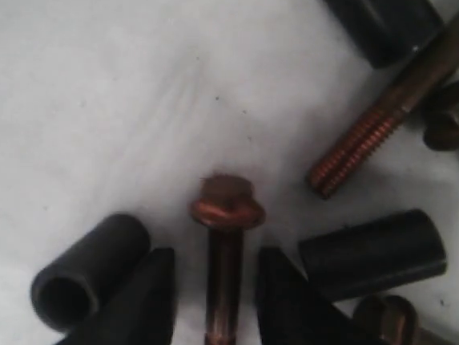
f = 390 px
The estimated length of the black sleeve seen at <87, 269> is 3.5 cm.
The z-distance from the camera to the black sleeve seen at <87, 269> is 8.8 cm.
